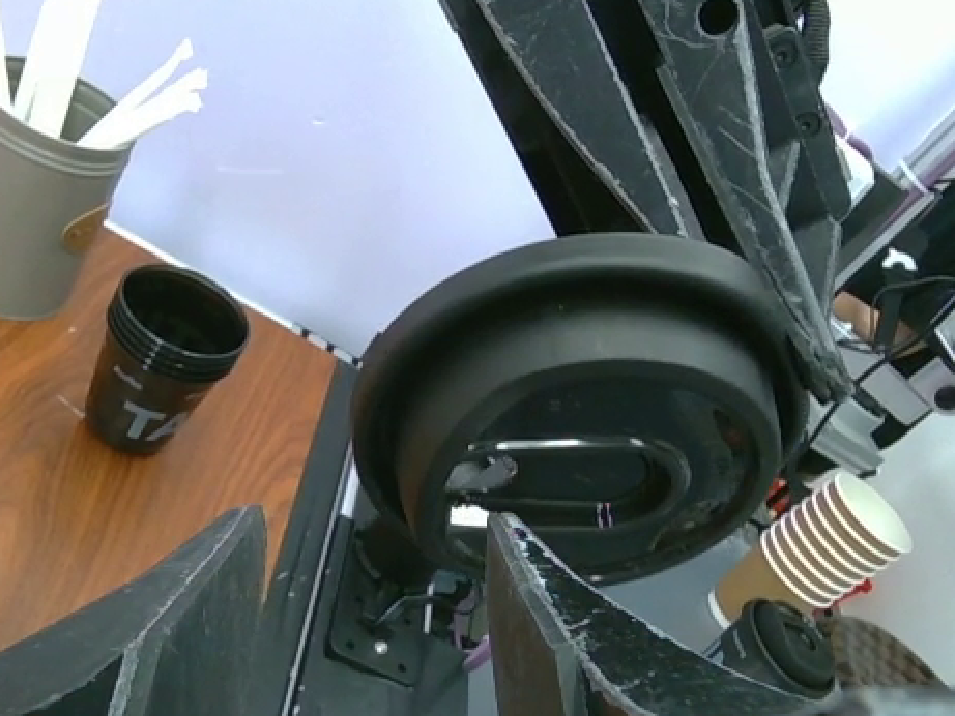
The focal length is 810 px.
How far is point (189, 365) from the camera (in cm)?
50.4
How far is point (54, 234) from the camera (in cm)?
55.9
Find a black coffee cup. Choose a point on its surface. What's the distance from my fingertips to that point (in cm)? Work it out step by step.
Where the fingertips would meet: pixel (372, 527), depth ≈ 14.8 cm
Black coffee cup: pixel (148, 396), depth ≈ 52.0 cm
Ahead = object depth − fingertip depth = 52.0 − 14.8 = 37.2 cm
Right of the fingertips ≈ -16.5 cm
Down from the fingertips ≈ -2.3 cm
Distance = √(ahead² + right² + down²) = √(37.2² + (-16.5)² + (-2.3)²) = 40.8 cm
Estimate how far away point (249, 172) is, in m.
0.767
